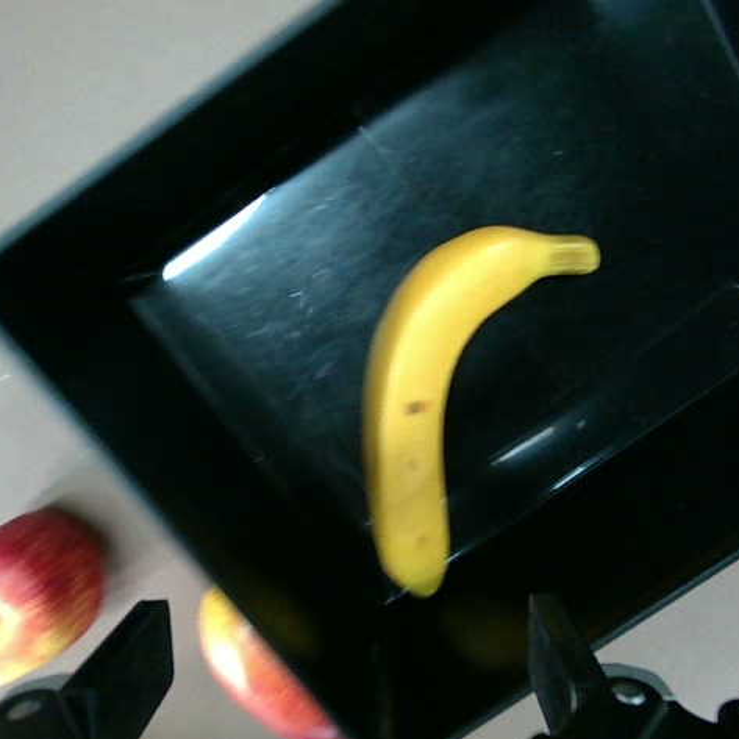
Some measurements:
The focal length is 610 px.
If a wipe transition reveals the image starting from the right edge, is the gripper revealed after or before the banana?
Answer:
After.
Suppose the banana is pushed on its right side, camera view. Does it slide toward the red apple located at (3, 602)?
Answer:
Yes.
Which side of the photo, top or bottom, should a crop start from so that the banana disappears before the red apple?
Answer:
Top.
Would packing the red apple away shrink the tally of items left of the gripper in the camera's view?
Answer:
Yes.
